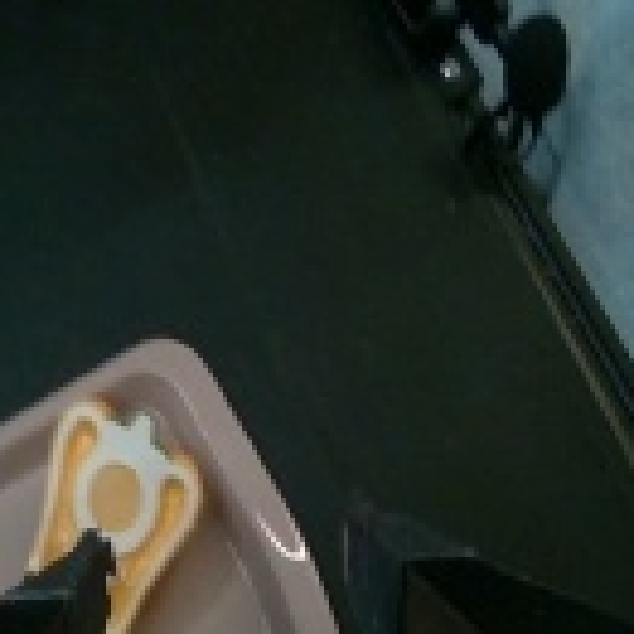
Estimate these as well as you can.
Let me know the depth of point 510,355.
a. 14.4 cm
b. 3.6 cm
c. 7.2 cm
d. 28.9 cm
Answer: d
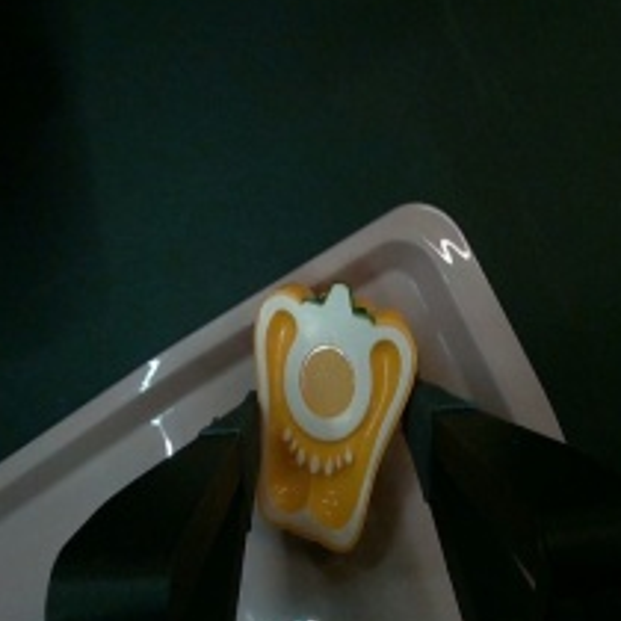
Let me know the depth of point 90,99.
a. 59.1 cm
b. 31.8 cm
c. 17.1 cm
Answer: c
